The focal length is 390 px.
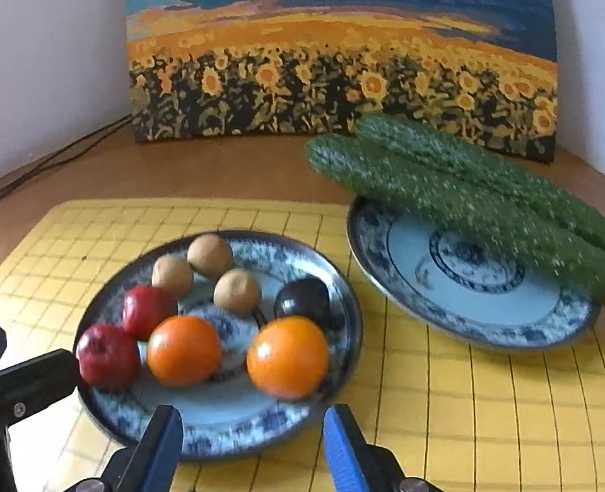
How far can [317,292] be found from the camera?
183 millimetres

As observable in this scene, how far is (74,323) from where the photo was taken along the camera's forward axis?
20.5 centimetres

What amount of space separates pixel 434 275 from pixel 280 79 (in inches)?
10.86

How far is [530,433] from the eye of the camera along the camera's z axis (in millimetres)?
146

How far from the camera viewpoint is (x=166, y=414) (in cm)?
9.5

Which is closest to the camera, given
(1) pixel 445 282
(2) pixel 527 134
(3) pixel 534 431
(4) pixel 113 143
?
(3) pixel 534 431

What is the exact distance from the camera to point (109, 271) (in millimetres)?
241

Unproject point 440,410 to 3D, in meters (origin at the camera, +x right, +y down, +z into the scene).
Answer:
(0.066, 0.072, 0.159)

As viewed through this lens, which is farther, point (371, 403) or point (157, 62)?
point (157, 62)

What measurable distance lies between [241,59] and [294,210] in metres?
0.21

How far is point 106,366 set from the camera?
0.484 ft

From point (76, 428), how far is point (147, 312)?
0.228 ft

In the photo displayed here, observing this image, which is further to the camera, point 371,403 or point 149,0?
point 149,0

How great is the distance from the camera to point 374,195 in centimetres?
24.1

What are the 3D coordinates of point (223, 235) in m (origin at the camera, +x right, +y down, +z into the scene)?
(-0.050, -0.007, 0.241)

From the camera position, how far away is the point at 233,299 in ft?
0.64

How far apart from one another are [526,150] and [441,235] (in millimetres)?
230

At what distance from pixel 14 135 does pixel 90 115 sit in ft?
0.38

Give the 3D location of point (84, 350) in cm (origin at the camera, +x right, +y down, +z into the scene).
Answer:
(-9.7, 4.4, 14.9)

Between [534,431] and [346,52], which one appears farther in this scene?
[346,52]

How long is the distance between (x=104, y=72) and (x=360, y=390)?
0.51 meters

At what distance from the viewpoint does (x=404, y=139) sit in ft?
0.89

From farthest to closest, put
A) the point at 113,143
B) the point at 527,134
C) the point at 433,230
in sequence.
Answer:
the point at 113,143, the point at 527,134, the point at 433,230
